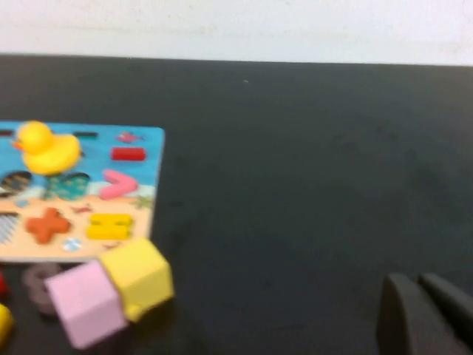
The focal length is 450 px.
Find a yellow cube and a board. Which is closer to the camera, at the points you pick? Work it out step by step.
Yellow cube: pixel (137, 268), depth: about 28.8 cm
Board: pixel (71, 194), depth: about 38.0 cm
Depths: 28.8 < 38.0
Closer: yellow cube
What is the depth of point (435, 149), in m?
0.46
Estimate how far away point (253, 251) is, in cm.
34.7
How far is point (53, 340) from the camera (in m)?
0.29
